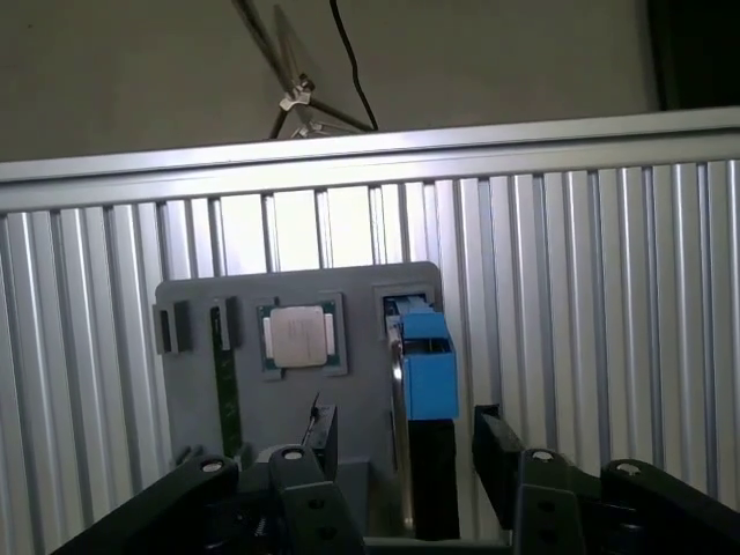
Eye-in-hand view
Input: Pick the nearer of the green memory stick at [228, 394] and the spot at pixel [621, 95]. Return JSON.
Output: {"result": "green memory stick at [228, 394]"}
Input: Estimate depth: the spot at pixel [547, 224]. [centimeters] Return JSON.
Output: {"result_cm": 33.2}
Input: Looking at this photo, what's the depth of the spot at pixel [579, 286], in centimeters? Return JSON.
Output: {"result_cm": 33.4}
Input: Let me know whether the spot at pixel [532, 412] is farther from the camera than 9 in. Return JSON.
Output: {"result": true}
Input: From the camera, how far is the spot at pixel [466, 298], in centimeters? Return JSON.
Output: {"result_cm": 33.4}
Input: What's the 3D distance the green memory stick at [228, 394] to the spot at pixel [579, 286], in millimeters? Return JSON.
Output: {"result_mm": 263}
